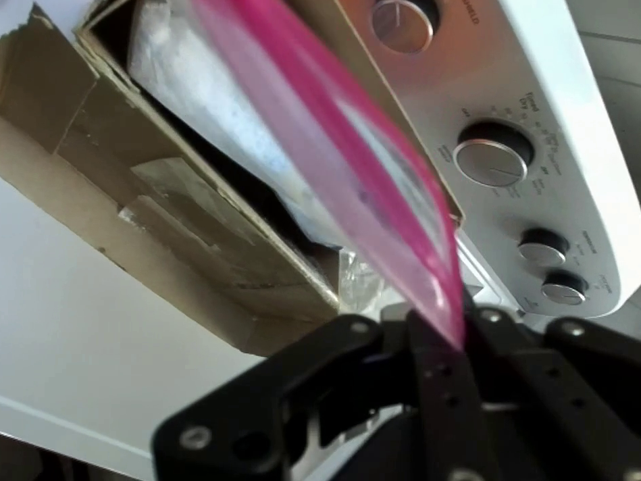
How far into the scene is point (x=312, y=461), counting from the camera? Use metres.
approximately 0.11 metres
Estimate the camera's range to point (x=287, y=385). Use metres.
approximately 0.10 metres
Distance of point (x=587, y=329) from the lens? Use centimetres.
approximately 12 centimetres
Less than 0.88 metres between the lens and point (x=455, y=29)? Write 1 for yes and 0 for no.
1
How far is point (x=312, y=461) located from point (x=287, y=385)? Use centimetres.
approximately 2 centimetres
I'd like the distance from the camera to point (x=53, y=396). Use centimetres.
approximately 53 centimetres
